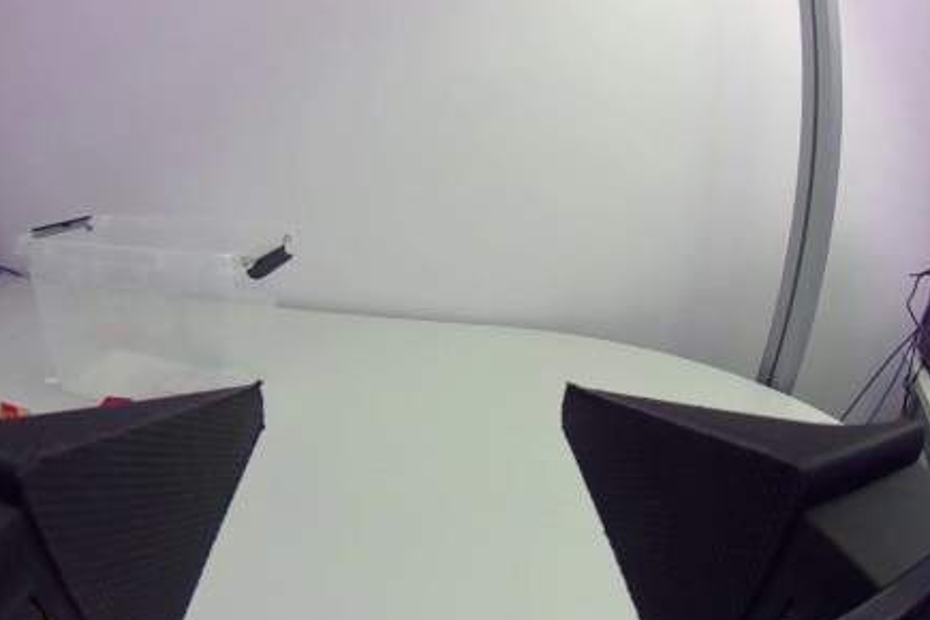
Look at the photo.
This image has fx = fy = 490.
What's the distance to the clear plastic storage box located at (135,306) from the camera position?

0.380 m.

